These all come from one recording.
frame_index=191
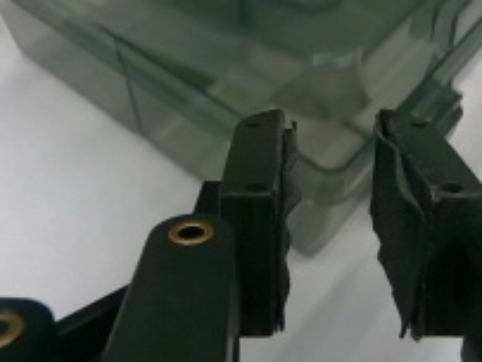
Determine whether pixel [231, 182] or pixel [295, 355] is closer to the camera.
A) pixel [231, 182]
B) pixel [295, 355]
A)
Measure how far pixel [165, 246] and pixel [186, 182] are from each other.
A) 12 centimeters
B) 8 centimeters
B)
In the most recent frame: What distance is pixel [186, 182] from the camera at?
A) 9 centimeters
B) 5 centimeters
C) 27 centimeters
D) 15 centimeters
D)
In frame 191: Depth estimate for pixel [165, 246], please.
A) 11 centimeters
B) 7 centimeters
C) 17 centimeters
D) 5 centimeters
B)
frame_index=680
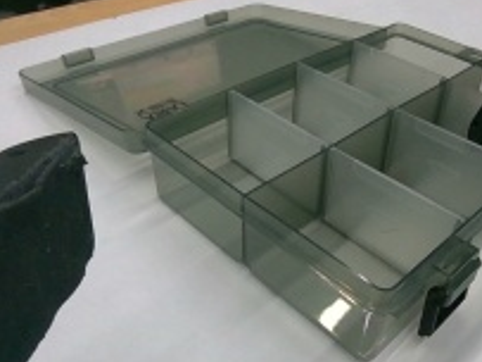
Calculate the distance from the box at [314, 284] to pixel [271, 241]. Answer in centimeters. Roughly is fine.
2 centimeters
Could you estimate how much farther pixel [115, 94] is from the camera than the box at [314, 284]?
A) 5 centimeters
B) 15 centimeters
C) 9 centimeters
B)
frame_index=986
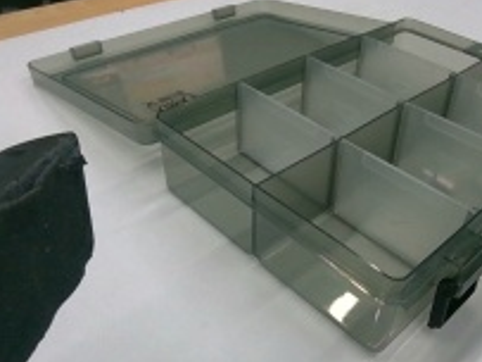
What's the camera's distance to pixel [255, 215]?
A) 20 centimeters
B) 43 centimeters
A)
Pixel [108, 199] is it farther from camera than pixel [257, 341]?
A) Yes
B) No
A)
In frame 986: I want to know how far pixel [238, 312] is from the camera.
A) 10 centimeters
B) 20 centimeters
B)
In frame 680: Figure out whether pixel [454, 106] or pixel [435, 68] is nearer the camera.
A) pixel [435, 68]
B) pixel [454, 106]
B)
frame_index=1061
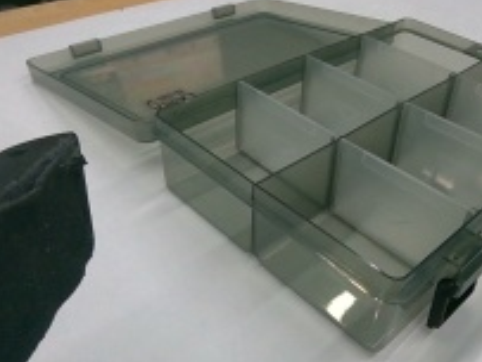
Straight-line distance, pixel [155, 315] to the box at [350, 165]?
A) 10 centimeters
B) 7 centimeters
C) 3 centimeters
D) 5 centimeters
A)
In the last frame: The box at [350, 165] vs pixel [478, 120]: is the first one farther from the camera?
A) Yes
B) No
B)
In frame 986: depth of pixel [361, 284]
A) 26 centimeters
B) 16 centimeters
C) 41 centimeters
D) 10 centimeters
B)
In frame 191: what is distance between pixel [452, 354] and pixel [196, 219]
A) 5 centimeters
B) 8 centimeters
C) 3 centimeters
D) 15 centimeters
B)
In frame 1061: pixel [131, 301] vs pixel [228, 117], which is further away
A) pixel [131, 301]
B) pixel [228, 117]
B)
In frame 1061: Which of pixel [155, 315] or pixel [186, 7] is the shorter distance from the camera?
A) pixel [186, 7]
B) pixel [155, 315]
B)
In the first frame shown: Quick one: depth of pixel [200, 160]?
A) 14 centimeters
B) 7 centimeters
A)
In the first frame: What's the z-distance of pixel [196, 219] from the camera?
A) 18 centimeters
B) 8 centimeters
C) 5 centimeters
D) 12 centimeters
B)
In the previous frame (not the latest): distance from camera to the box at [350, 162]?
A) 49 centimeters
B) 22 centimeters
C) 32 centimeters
B)
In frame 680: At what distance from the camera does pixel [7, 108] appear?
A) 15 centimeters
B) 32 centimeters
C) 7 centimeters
B)
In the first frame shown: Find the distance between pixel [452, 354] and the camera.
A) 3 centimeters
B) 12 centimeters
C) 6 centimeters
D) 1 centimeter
B)
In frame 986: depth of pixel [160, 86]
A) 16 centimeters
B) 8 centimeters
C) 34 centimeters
C)
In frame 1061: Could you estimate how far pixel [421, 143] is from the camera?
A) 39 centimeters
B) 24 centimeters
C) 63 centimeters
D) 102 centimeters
B)
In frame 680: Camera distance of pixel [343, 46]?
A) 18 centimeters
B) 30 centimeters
B)
